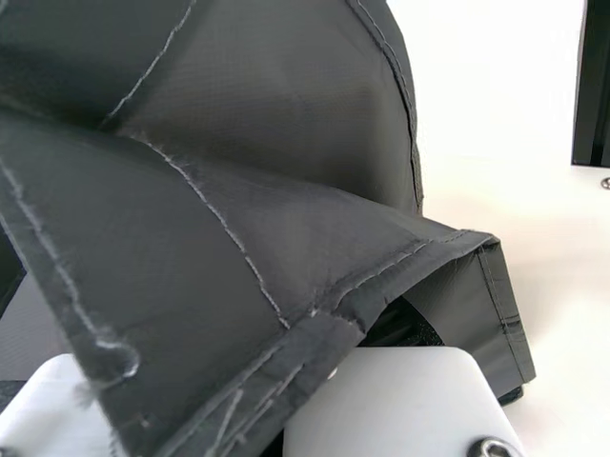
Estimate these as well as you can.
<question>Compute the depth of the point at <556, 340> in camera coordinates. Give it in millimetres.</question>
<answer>Roughly 321 millimetres</answer>
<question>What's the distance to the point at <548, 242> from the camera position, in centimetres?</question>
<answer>Roughly 36.4 centimetres</answer>
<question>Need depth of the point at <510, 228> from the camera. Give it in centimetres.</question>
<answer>Roughly 38.9 centimetres</answer>
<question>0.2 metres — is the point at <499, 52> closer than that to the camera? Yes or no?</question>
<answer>No</answer>
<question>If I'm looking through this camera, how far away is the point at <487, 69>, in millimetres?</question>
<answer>Roughly 344 millimetres</answer>
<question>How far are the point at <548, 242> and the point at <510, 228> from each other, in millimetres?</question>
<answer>Roughly 38 millimetres</answer>
